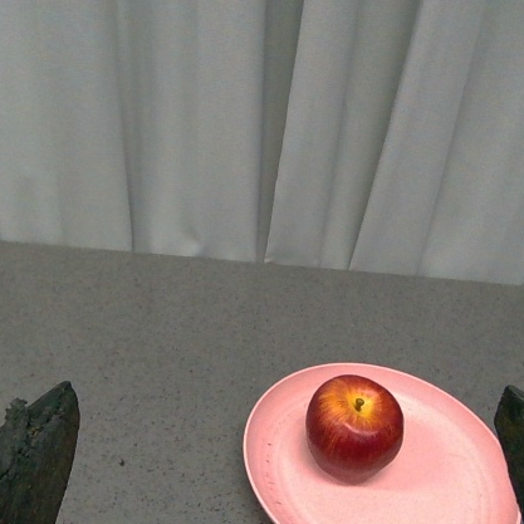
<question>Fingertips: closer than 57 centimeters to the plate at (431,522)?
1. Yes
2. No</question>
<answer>1</answer>
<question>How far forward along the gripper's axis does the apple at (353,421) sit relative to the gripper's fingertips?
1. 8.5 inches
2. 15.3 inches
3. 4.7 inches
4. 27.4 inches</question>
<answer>1</answer>
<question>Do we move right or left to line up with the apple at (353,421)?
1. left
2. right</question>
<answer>2</answer>
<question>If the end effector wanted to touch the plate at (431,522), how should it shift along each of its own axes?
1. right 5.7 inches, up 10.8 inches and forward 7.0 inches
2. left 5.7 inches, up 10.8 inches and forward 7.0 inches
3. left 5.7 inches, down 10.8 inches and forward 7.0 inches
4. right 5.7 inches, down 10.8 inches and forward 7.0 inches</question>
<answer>4</answer>
